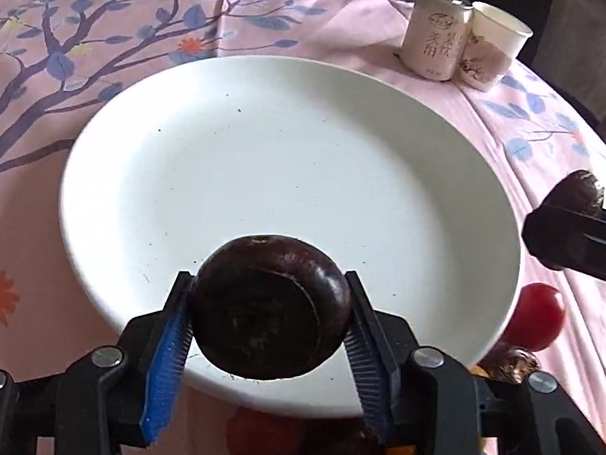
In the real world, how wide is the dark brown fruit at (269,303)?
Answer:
43 mm
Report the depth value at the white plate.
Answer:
251 mm
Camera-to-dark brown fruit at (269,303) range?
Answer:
96 mm
